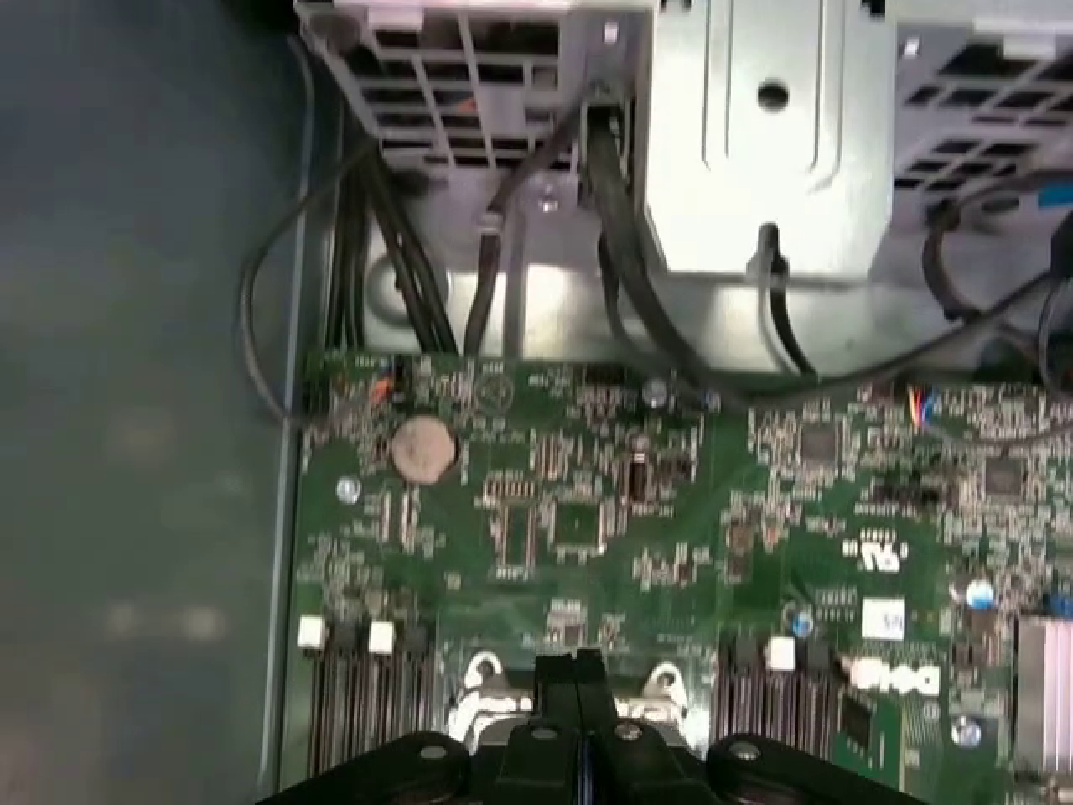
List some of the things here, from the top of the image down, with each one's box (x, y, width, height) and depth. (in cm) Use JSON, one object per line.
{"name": "black cable", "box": [463, 104, 119, 252], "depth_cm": 18.2}
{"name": "black cable", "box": [587, 122, 463, 287], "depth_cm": 14.0}
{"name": "black cable", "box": [365, 153, 93, 201], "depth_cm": 22.2}
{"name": "black cable", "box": [922, 169, 151, 151], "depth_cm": 19.6}
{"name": "black cable", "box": [344, 176, 28, 173], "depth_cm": 22.7}
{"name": "black cable", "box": [324, 190, 25, 159], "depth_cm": 22.5}
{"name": "black cable", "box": [759, 228, 57, 148], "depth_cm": 13.0}
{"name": "black cable", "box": [597, 236, 72, 143], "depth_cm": 21.9}
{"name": "green circuit board", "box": [283, 352, 790, 453], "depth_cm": 20.5}
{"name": "black memory slot", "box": [340, 652, 22, 106], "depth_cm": 20.3}
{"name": "black memory slot", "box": [330, 654, 19, 114], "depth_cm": 20.3}
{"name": "black memory slot", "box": [382, 654, 27, 87], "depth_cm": 20.2}
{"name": "black memory slot", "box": [307, 657, 18, 118], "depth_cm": 20.3}
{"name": "black memory slot", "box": [731, 673, 22, 60], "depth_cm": 20.1}
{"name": "black memory slot", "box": [766, 674, 27, 69], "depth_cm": 20.0}

